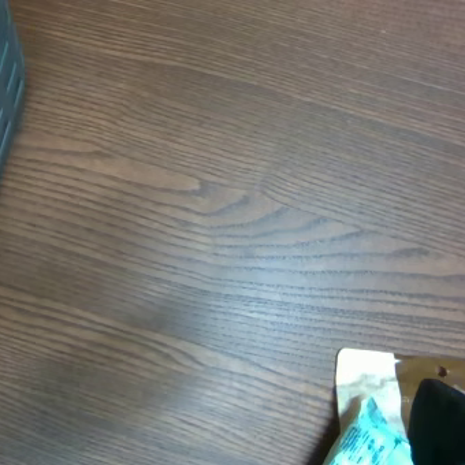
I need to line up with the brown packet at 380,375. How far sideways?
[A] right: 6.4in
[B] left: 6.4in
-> [A] right: 6.4in
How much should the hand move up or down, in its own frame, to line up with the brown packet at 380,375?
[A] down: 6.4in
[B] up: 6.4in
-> [A] down: 6.4in
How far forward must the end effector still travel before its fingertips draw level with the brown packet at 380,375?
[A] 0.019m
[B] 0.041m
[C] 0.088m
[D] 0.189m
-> [D] 0.189m
